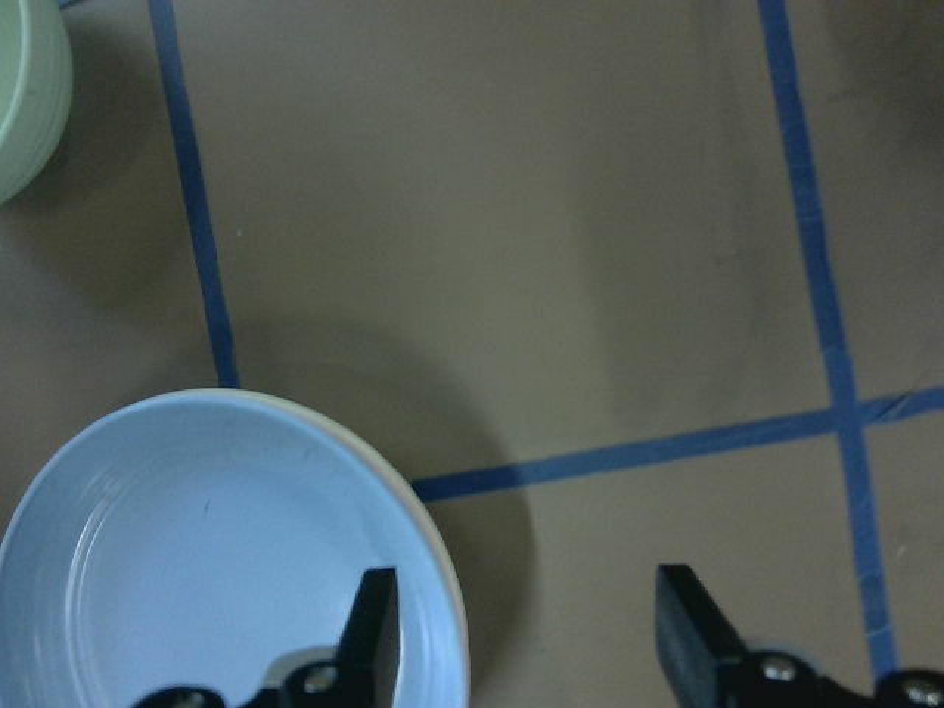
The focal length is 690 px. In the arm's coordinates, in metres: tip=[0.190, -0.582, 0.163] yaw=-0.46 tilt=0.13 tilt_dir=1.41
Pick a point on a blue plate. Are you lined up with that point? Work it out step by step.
Blue plate: pixel (207, 561)
Spot straight below the gripper: (517, 488)
Error right in the picture ≈ -0.141 m
Error up in the picture ≈ -0.030 m
Picture right, in the arm's axes = (cos(yaw), sin(yaw)) = (cos(-0.46), sin(-0.46)) = (0.896, -0.444)
Picture up, in the arm's axes = (-sin(yaw), cos(yaw)) = (0.444, 0.896)
Move = error right × picture right + error up × picture up = -0.141 × (0.896, -0.444) + (-0.030) × (0.444, 0.896) = (-0.140, 0.036) m
New position = tip + move = (0.190, -0.582) + (-0.140, 0.036) = (0.050, -0.546) m
Length of the move = √((-0.140)² + 0.036²) = 0.145 m
Lined up (within 0.02 m)? 0.145 ≥ 0.02, so no
